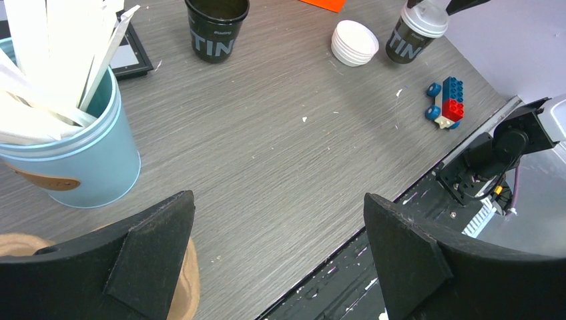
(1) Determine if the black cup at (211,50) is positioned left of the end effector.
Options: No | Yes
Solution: Yes
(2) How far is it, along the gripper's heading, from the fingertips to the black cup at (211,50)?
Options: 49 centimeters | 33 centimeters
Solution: 33 centimeters
